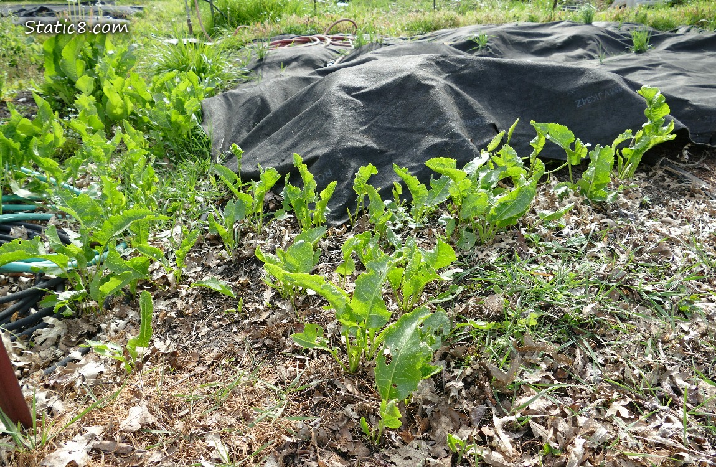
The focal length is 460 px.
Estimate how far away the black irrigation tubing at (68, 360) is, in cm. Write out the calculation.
Endpoints: (45, 375), (89, 347)
True size ~ 20.8 cm
Size in the image = sqrt((89 - 45)**2 + (375 - 347)**2) = 52 px
Depth = focal length * true size / size in the image = 460 * 20.8 / 52 = 184.0 cm
